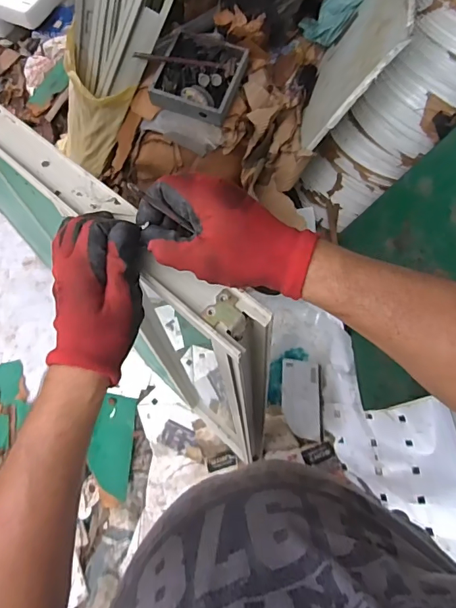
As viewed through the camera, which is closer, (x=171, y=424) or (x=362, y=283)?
(x=362, y=283)

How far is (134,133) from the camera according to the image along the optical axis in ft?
4.48

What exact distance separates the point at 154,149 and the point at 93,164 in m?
0.40

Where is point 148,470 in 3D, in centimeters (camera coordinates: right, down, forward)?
(-25.3, 48.7, 148.1)

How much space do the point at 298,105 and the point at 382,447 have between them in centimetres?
106.4

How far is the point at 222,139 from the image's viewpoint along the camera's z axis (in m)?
1.33

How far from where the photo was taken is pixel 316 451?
4.761 ft

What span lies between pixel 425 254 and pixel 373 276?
916mm

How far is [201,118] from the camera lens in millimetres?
1281

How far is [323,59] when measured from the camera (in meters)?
1.41

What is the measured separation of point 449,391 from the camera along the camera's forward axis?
0.36m

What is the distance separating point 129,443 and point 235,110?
3.689 feet

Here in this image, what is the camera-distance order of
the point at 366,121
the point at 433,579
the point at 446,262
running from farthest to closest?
the point at 366,121, the point at 446,262, the point at 433,579

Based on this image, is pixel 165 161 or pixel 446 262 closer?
pixel 446 262

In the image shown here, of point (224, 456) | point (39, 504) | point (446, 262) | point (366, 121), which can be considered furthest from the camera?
point (224, 456)

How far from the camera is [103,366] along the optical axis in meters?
0.36

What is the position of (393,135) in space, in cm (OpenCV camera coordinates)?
(49.3, -51.1, 127.5)

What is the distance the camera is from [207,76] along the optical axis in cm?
123.0

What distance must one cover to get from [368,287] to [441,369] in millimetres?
77

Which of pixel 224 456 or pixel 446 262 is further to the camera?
pixel 224 456

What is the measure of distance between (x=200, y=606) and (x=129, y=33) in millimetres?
1335

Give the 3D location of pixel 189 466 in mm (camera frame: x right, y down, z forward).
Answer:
(-123, 466, 1460)

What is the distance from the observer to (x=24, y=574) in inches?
13.30
